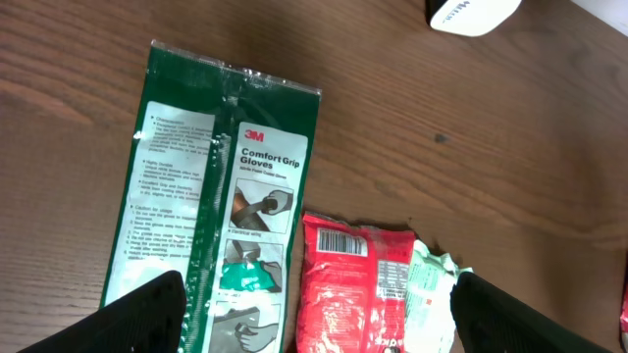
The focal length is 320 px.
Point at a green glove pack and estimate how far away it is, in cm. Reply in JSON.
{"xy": [223, 133], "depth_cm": 25.2}
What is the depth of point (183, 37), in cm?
26.1
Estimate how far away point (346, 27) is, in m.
0.321
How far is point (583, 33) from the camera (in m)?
0.474
